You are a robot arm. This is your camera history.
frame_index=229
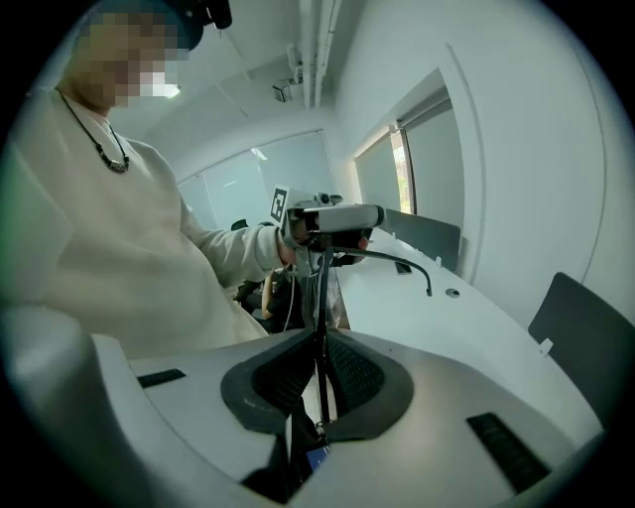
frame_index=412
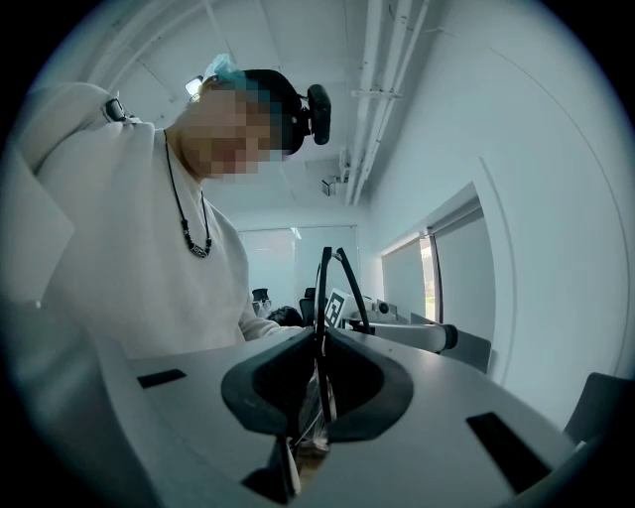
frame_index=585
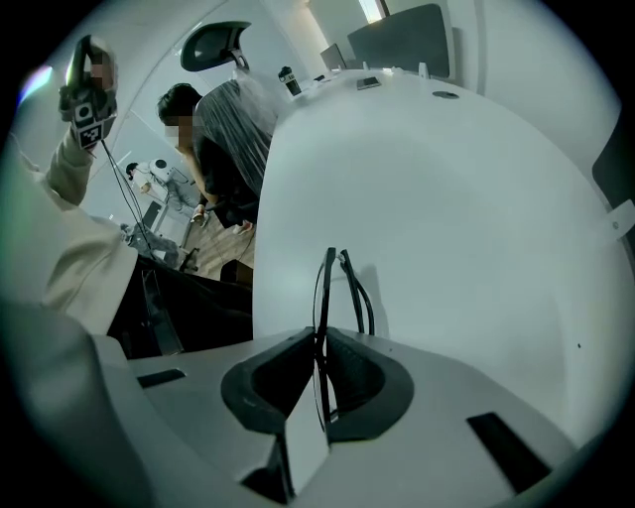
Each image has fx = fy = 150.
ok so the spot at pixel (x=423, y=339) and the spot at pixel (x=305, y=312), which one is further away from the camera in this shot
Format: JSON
{"value": "spot at pixel (x=305, y=312)"}

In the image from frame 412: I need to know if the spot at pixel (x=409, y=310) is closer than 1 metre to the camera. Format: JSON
{"value": false}

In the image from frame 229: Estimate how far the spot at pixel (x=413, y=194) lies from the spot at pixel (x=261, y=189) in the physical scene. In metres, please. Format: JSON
{"value_m": 2.26}

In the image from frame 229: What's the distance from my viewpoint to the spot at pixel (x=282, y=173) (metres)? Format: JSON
{"value_m": 2.29}

